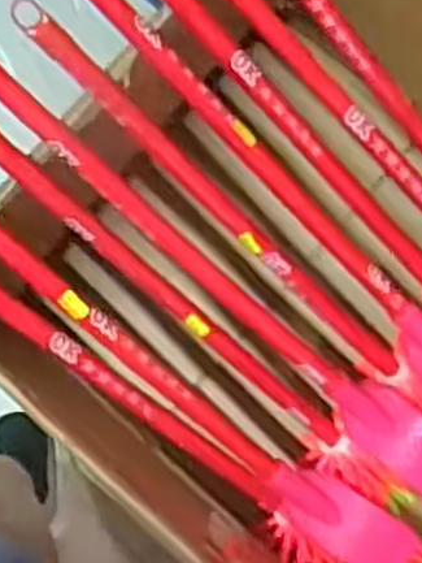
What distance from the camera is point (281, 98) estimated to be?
2.252ft

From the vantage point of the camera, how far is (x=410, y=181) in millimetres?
730

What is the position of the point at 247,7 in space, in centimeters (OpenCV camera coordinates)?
(2.5, -18.8, 66.1)

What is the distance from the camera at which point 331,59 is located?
27.74 inches

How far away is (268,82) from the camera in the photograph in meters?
0.683

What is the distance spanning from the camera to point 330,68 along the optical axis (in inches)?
27.87

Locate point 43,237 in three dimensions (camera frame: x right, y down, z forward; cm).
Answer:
(-15.6, -4.1, 89.0)

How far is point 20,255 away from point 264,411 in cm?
31.3

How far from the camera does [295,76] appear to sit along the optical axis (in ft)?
2.275

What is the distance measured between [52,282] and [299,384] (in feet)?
0.882

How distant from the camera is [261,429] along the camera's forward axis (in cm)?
87.8

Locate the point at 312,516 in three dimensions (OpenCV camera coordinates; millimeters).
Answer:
(78, 182, 768)

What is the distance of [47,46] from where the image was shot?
0.624m

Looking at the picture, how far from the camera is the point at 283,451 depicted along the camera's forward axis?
87.5 centimetres

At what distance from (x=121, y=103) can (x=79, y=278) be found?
0.955 feet

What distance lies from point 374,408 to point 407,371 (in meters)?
0.060
